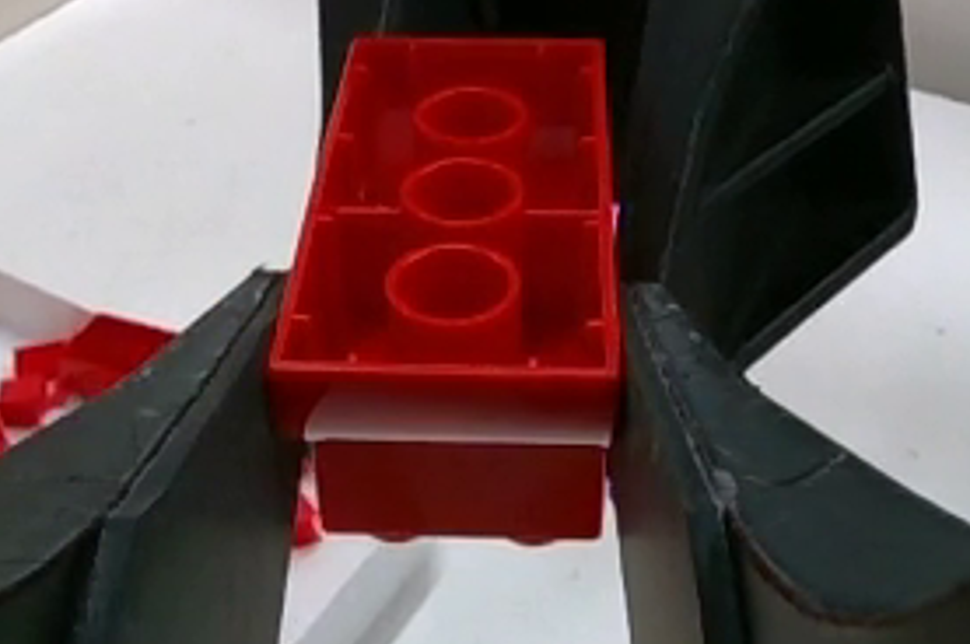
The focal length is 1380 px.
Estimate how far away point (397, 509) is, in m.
0.134
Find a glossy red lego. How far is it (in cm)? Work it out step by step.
Location: (442, 362)
Endpoints: (288, 288), (614, 288)
Span in pixels = 614 − 288 = 326 px
Physical span ≈ 3.0 cm
Depth = focal length × physical span / span in pixels = 1380 × 3.0 / 326 = 12.7 cm
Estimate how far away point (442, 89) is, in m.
0.158
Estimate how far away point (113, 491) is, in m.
0.088
